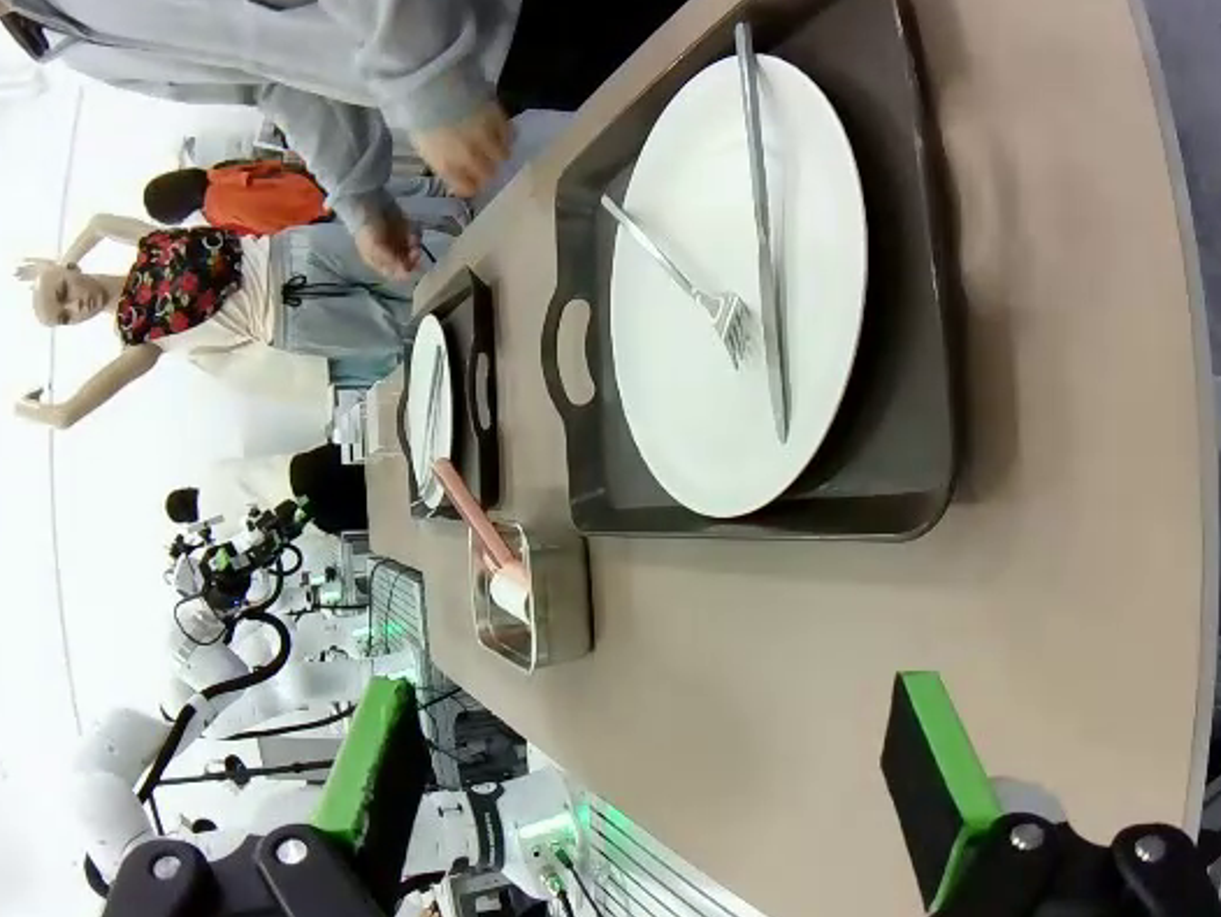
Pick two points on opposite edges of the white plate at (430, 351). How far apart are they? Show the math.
Physical span ~ 26.9 cm
Edge pixels: (429, 316), (429, 509)
Apparent span = 509 - 316 = 193 px
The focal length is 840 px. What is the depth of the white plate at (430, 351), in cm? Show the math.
Depth = focal length * physical span / apparent span = 840 * 26.9 / 193 = 117.1 cm
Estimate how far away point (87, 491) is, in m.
3.55
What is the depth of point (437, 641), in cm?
121.3
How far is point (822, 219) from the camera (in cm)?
38.6
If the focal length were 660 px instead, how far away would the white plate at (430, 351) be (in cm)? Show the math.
Depth = focal length * physical span / apparent span = 660 * 26.9 / 193 = 92.0 cm
